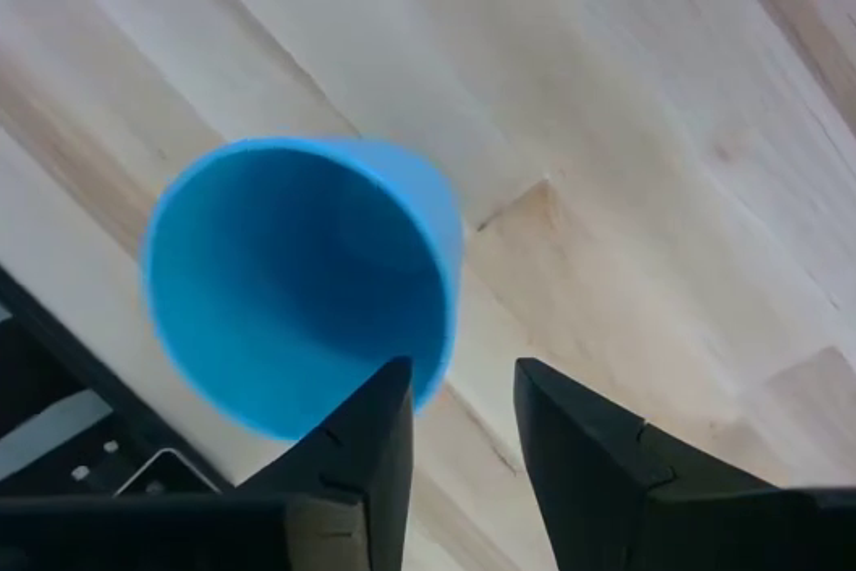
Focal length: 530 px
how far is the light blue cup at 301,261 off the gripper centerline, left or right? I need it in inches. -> I'd say 2.2 inches to the left.
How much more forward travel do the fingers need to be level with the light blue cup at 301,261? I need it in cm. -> The light blue cup at 301,261: 8.8 centimeters.
